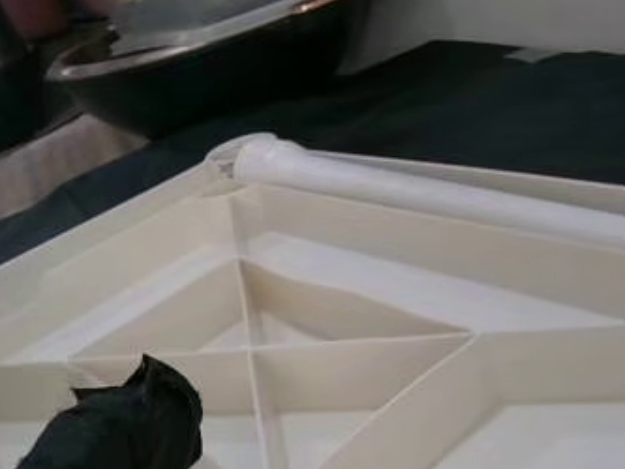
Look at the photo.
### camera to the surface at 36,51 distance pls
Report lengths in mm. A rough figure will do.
Seen from the camera, the surface at 36,51 lies at a depth of 1094 mm.

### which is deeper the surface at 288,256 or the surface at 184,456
Of the surface at 288,256 and the surface at 184,456, the one farther from the camera is the surface at 288,256.

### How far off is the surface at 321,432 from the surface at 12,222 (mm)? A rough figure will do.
The distance from the surface at 12,222 to the surface at 321,432 is 489 mm.

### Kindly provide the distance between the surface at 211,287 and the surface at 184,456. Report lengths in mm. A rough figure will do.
From the surface at 211,287 to the surface at 184,456 it is 326 mm.

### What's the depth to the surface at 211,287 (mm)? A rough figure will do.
The surface at 211,287 is at a depth of 423 mm.

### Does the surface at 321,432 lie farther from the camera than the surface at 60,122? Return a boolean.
False

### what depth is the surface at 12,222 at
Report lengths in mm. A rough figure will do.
The camera sees the surface at 12,222 at a depth of 693 mm.

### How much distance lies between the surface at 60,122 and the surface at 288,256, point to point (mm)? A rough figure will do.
Measured point to point, the surface at 60,122 and the surface at 288,256 are 709 mm apart.

